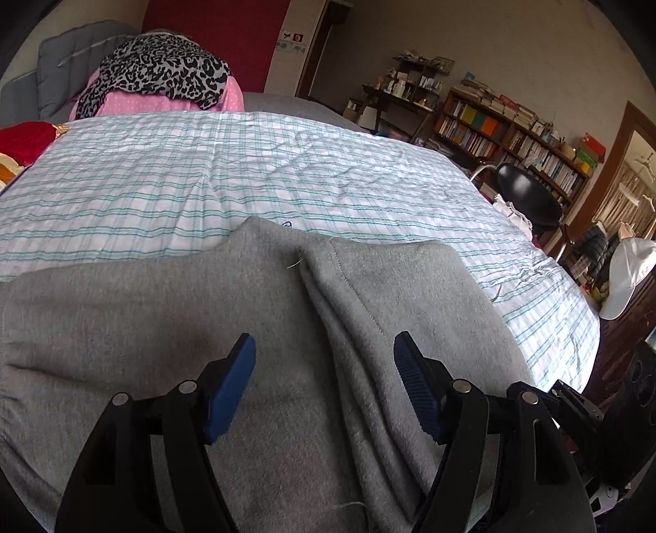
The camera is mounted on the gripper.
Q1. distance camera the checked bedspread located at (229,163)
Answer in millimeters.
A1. Its depth is about 376 mm.

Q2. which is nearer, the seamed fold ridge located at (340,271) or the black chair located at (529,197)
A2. It looks like the seamed fold ridge is nearer.

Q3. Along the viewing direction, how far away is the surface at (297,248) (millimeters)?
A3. The camera is 234 mm from the surface at (297,248).

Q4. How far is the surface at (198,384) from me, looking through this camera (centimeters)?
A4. Close to 7 cm.

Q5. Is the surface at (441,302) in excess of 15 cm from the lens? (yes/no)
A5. Yes

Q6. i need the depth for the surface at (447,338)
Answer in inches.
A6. Looks like 7 in.

